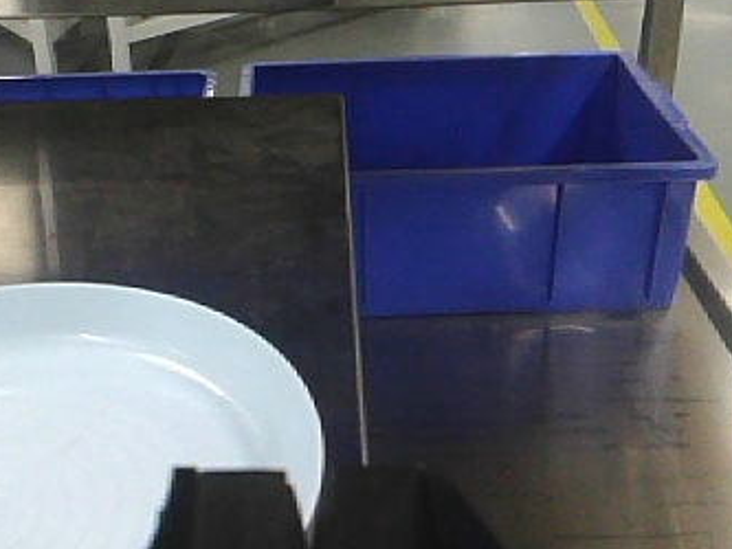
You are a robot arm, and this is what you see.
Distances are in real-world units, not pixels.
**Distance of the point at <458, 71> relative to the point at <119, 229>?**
37.7 inches

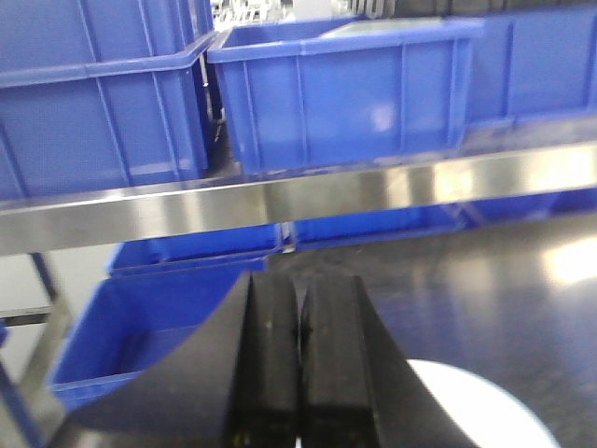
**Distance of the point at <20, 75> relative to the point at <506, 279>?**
23.5 inches

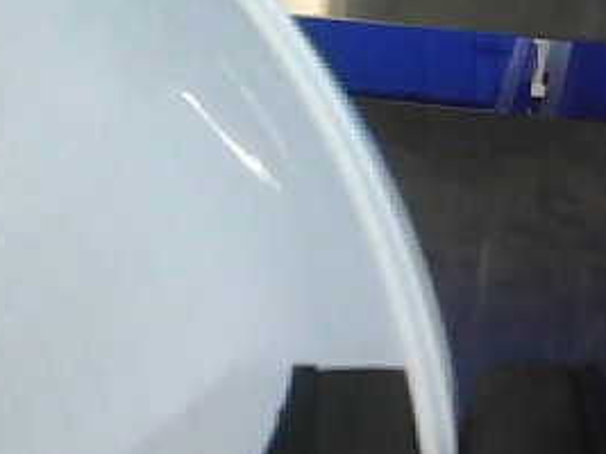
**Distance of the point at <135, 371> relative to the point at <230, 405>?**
0.6 inches

